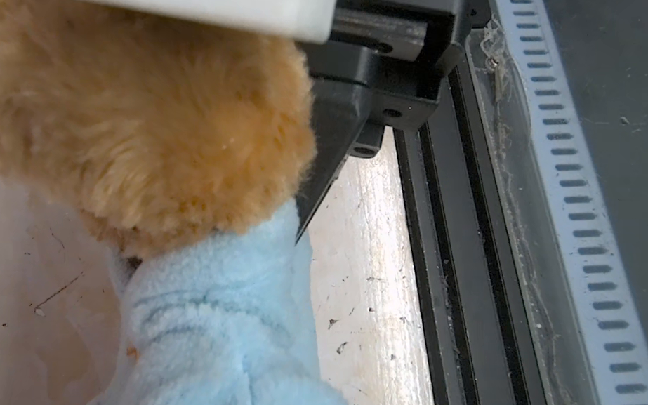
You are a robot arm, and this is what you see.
**Estimate how far from the lens point (525, 136) is. [inches]**
Estimated at 14.1 inches.

**Estimate how far from the lens point (630, 67) is. [inches]**
Estimated at 15.5 inches.

**Estimate how far from the lens point (534, 195) is. [inches]**
Estimated at 13.5 inches.

**Estimate how far from the lens point (477, 199) is. [inches]**
Estimated at 13.4 inches.

**Estimate how far from the lens point (593, 41) is. [inches]**
Estimated at 15.6 inches.

**Estimate how far from the lens point (349, 43) is. [inches]**
Estimated at 5.1 inches.

